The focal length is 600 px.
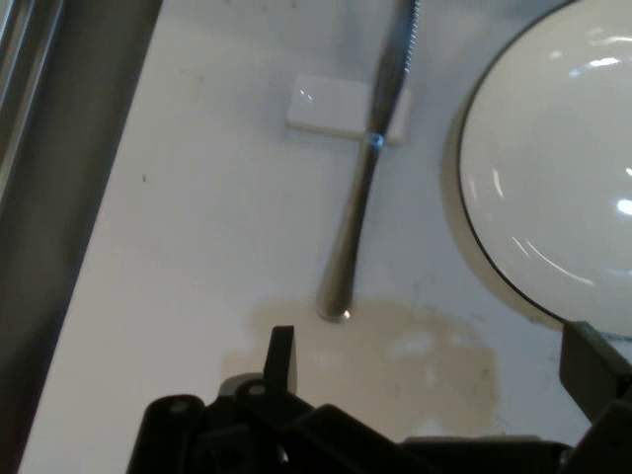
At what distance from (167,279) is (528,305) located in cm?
23.0

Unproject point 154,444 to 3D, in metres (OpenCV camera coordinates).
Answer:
(-0.030, 0.038, 0.110)

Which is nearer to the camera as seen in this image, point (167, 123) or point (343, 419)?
point (343, 419)

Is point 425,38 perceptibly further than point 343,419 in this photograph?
Yes

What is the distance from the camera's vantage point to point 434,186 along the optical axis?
365mm

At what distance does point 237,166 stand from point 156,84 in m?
0.085

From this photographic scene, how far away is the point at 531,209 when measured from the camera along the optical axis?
1.122 feet

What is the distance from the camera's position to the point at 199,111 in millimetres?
407

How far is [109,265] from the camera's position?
0.416 m

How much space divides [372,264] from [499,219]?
0.261ft

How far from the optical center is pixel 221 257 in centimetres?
39.5

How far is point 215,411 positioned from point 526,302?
0.262m

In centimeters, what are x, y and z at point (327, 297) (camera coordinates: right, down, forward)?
(0.7, 3.9, 37.3)

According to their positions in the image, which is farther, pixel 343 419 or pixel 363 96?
pixel 363 96

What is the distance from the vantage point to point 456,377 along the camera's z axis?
1.158 feet

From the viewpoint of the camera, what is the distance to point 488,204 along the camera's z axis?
1.114 ft

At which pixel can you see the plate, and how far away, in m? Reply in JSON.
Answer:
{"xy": [554, 168], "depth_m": 0.344}

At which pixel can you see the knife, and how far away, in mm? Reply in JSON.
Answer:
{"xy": [369, 158], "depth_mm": 371}

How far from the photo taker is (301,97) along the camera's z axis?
377 millimetres
